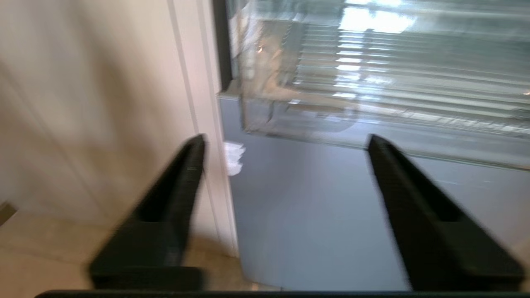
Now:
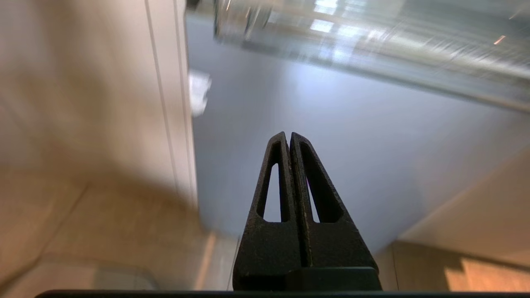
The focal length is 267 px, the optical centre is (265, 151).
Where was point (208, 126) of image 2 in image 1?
[246, 185]
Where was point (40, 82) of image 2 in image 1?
[102, 152]
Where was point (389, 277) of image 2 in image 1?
out of view
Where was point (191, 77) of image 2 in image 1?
[227, 143]
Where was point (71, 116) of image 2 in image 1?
[125, 178]
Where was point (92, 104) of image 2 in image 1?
[143, 167]
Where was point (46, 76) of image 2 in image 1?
[107, 147]
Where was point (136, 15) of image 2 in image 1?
[179, 94]
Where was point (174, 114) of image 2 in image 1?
[214, 172]
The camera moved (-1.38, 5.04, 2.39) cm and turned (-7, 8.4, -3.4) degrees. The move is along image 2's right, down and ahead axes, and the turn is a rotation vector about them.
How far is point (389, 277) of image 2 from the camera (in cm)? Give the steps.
Same point in image 1: out of view, so can't triangulate
Depth ≈ 92.9 cm
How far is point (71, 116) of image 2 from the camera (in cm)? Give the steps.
Same point in image 1: (125, 178)
Lens distortion: small
Corrected for the turn = (125, 178) rotated by (7, -8.4, 3.4) degrees = (71, 136)
Disparity in y = 136 - 116 = 20 px
Pixels from centre = 136 - 151 = -15 px
Depth = (focal length * move down - pixels from centre * move ahead) / disparity = (267 * 5.04 - (-15) * 2.39) / 20 = (1345.68 - (-35.85)) / 20 = 1381.53 / 20 = 69.1 cm
